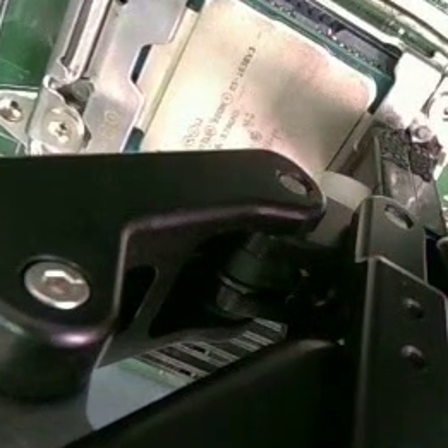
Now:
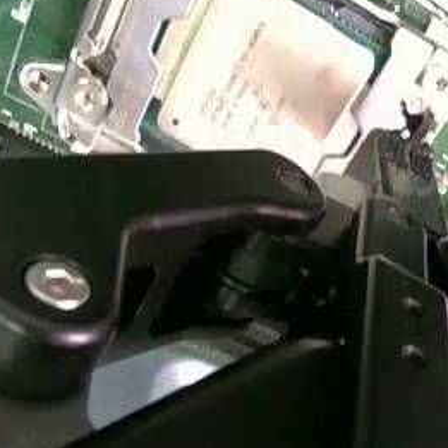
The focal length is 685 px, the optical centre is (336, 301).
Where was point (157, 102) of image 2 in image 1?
[138, 132]
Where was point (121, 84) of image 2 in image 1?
[98, 114]
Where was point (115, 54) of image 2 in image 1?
[92, 81]
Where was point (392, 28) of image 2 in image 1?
[396, 52]
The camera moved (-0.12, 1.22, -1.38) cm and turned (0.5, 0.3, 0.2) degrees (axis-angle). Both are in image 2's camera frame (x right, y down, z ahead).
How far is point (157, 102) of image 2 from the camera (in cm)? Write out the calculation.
In image 1: (138, 132)
Lens distortion: small
Without the rotation = (138, 132) rotated by (-0.5, -0.3, -0.2) degrees = (134, 139)
Parallax in y = 139 - 102 = 37 px
Pixels from centre = 139 - 301 = -162 px
Depth = (focal length * move down - pixels from centre * move ahead) / parallax = (685 * 1.22 - (-162) * (-1.38)) / 37 = (835.7 - 223.56) / 37 = 612.14 / 37 = 16.5 cm
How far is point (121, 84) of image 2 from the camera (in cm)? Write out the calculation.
In image 1: (98, 114)
Lens distortion: small
Without the rotation = (98, 114) rotated by (-0.5, -0.3, -0.2) degrees = (94, 121)
Parallax in y = 121 - 84 = 37 px
Pixels from centre = 121 - 301 = -180 px
Depth = (focal length * move down - pixels from centre * move ahead) / parallax = (685 * 1.22 - (-180) * (-1.38)) / 37 = (835.7 - 248.4) / 37 = 587.3 / 37 = 15.9 cm
